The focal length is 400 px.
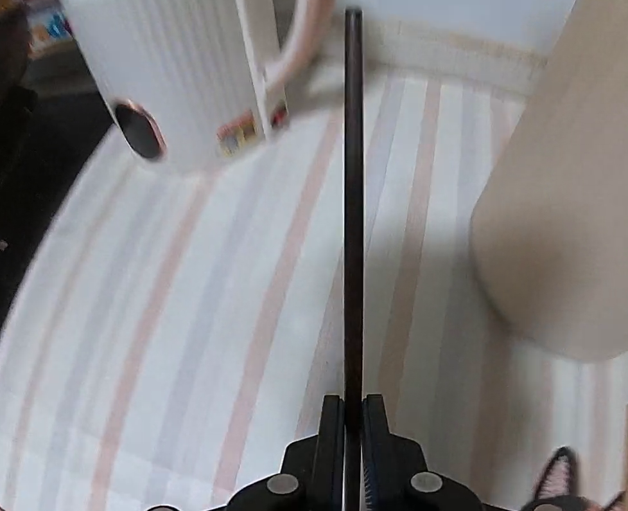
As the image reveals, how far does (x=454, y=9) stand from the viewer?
293 millimetres

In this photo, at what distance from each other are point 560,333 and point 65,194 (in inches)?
16.16

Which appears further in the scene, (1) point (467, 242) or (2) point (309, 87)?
(2) point (309, 87)

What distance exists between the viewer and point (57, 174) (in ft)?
1.061

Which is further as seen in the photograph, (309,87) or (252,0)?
(309,87)

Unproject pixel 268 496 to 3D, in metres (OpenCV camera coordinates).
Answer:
(-0.010, 0.046, 0.065)

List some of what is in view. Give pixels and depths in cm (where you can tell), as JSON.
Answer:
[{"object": "dark chopstick", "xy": [353, 201]}, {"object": "striped mat", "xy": [192, 278], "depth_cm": 25.9}]

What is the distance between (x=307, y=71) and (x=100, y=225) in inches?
9.43

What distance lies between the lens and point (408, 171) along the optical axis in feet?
0.963

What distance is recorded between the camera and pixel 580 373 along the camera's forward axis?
0.207m

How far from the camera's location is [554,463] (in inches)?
7.13

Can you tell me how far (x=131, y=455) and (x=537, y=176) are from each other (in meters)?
0.276

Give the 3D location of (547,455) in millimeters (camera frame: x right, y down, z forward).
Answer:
(141, 118, 184)

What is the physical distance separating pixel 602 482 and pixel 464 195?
0.754 feet

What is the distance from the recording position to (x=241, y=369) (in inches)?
8.91

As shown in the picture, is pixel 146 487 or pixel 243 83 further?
pixel 243 83

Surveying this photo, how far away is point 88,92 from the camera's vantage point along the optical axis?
0.390 m

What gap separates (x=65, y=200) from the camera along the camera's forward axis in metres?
0.307
